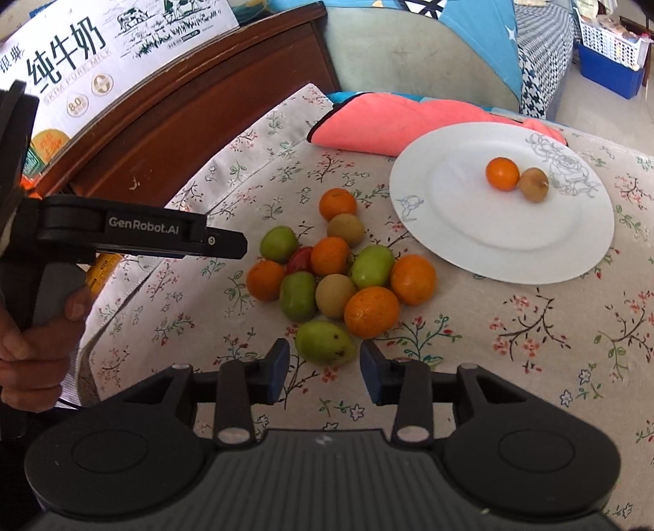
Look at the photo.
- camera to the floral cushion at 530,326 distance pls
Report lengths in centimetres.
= 15.7
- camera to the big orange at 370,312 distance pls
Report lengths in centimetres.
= 17.5
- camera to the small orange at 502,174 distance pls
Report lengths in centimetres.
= 20.7
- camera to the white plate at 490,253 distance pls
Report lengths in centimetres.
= 18.7
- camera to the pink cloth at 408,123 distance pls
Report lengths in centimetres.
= 29.3
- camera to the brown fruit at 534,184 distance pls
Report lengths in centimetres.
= 19.3
